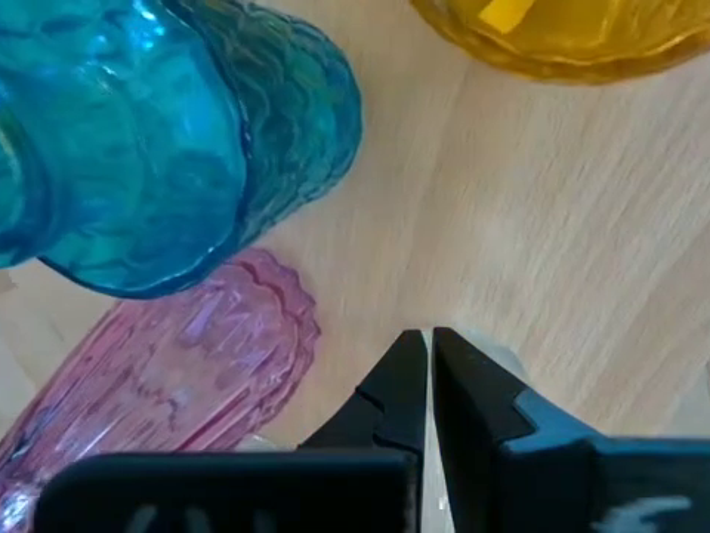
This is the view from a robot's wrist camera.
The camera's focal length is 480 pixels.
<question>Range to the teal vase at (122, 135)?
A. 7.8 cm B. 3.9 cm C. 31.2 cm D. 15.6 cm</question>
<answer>A.</answer>
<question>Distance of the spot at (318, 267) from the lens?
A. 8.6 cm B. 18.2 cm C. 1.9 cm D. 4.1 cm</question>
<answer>B.</answer>
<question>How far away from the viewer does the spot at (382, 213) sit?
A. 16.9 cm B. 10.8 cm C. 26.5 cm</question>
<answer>A.</answer>
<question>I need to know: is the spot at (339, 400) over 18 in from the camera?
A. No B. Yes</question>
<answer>A.</answer>
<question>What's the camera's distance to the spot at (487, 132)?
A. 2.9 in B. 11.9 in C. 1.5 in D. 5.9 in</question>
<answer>D.</answer>
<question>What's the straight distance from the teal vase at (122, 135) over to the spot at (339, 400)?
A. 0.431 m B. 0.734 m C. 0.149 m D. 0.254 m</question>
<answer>C.</answer>
